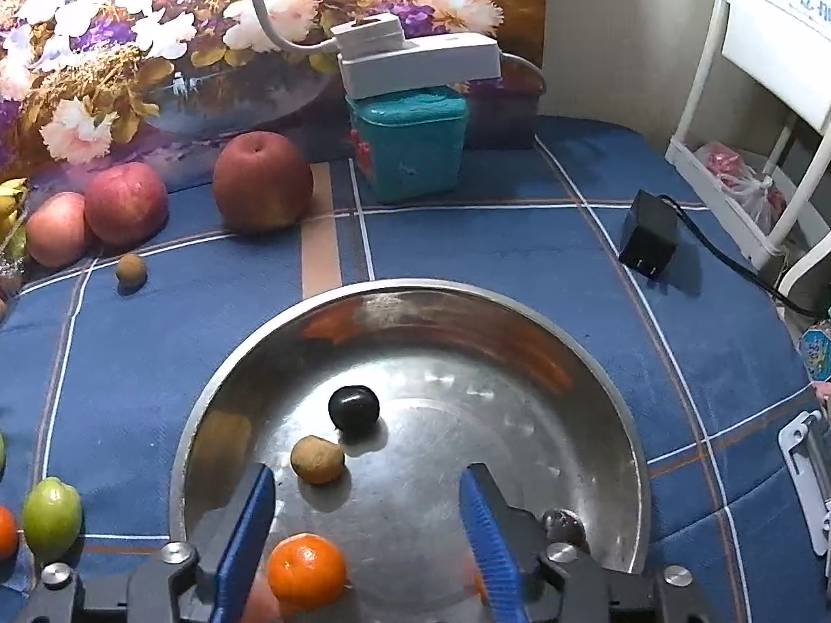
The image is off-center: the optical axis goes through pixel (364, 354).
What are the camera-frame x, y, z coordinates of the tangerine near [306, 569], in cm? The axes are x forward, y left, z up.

(16.0, 2.4, -8.6)

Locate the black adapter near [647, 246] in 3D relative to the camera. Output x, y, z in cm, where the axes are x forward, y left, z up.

(24.8, -20.9, 8.8)

